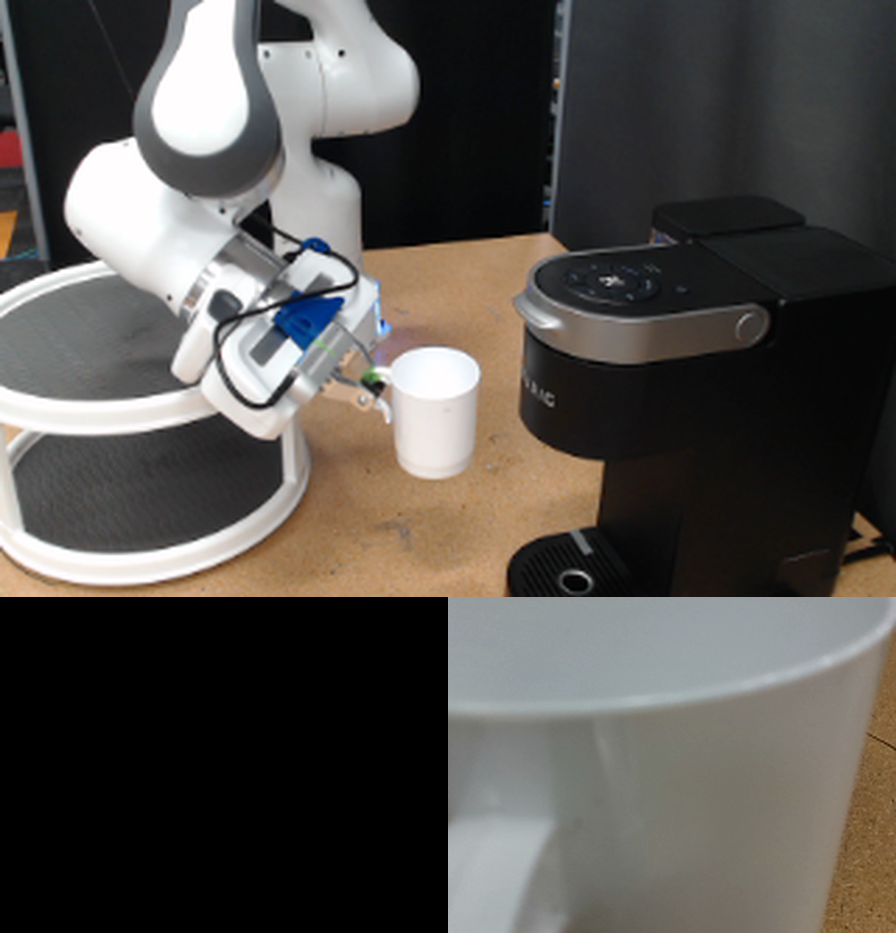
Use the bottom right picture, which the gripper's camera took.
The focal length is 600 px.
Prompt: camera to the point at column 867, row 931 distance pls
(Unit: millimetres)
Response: The point at column 867, row 931 sits about 277 millimetres away.

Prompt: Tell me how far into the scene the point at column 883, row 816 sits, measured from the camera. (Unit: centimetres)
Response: That's 34.9 centimetres.

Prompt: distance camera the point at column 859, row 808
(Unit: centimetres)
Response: 35.7 centimetres from the camera.

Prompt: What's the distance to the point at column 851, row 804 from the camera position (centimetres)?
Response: Looks like 36.0 centimetres.

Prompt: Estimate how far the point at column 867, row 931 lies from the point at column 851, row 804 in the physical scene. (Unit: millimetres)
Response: ~100 millimetres

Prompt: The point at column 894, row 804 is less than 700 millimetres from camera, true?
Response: Yes.

